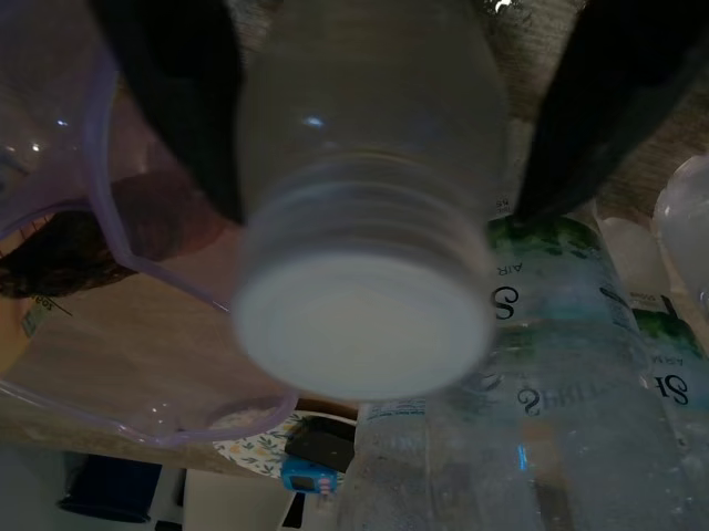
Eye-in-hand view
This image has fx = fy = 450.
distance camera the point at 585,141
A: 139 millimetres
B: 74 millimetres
B
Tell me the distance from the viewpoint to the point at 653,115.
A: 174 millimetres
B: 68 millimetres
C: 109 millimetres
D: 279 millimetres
B
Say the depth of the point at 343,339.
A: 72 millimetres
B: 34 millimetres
A
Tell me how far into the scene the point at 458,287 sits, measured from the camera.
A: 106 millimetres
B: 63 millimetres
B
